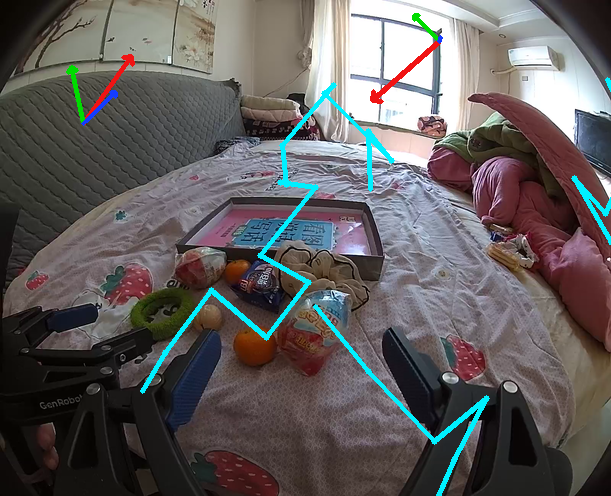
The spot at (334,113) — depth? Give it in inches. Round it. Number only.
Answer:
90
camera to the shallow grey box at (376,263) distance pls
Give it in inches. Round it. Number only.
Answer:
12
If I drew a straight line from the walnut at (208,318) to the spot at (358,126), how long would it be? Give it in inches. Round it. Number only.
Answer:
119
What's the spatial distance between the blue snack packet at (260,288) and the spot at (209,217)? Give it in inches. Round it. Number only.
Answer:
10
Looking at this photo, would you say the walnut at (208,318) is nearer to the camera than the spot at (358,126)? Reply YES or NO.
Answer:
YES
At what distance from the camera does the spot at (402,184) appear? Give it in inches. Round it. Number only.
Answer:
28
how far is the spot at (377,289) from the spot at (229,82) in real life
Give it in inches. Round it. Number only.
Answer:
84
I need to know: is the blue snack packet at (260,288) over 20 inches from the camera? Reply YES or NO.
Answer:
NO
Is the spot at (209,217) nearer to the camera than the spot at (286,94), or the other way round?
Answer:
spot at (209,217)
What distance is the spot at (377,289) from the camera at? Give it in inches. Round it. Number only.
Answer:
11
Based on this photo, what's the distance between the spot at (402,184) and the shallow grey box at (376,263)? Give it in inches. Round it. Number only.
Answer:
22
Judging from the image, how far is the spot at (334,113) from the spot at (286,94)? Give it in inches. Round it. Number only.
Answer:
25
